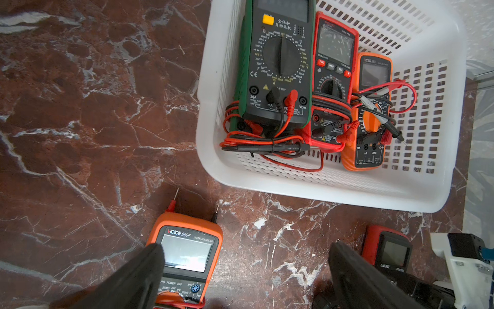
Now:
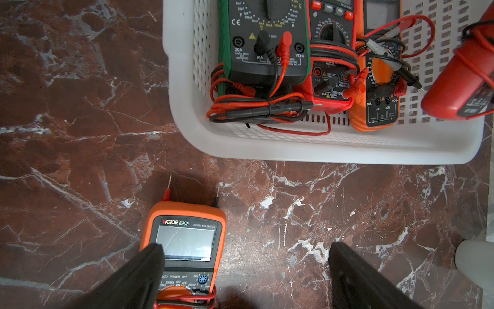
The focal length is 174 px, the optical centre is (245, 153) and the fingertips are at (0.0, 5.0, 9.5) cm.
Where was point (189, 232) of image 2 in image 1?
[189, 243]
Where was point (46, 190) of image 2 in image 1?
[66, 188]
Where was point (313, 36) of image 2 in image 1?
[315, 88]
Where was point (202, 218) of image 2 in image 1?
[202, 232]
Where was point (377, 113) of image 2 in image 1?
[364, 156]
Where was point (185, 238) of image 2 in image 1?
[185, 248]
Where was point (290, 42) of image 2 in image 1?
[296, 98]
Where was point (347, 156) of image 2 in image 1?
[333, 196]
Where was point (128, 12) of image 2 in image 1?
[162, 44]
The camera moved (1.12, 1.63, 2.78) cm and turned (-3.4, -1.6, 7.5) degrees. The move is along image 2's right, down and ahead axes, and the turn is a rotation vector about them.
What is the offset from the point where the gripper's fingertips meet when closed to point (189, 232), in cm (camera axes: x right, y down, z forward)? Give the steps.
In image 1: (189, 243)
Lens distortion: small
With the camera's turn undone = (189, 243) rotated by (3.4, 1.6, -7.5) degrees = (207, 236)
Disparity in x = 207 - 189 = 18 px
Pixels from centre = 207 - 245 = -38 px
Depth = (focal length * move right - pixels from centre * move ahead) / disparity = (174 * 1.12 - (-38) * 2.78) / 18 = (194.88 - (-105.64)) / 18 = 300.52 / 18 = 16.7 cm
Right of the camera ≈ -5.4 cm
Down from the camera ≈ 7.1 cm
Offset = (right, down, depth) - fingertips = (-5.4, 7.1, 16.7) - (0.0, 5.0, 9.5) = (-5.4, 2.1, 7.2) cm
Is that point where the fingertips would close? no
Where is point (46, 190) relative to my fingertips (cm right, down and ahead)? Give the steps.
In image 1: (66, 188)
Lens distortion: small
With the camera's turn undone = (66, 188) rotated by (3.4, 1.6, -7.5) degrees = (83, 198)
Disparity in x = 83 - 46 = 37 px
Pixels from centre = 83 - 245 = -162 px
Depth = (focal length * move right - pixels from centre * move ahead) / disparity = (174 * 1.12 - (-162) * 2.78) / 37 = (194.88 - (-450.36)) / 37 = 645.24 / 37 = 17.4 cm
Right of the camera ≈ -20.1 cm
Down from the camera ≈ 3.5 cm
Offset = (right, down, depth) - fingertips = (-20.1, 3.5, 17.4) - (0.0, 5.0, 9.5) = (-20.1, -1.5, 7.9) cm
Is that point where the fingertips would close? no
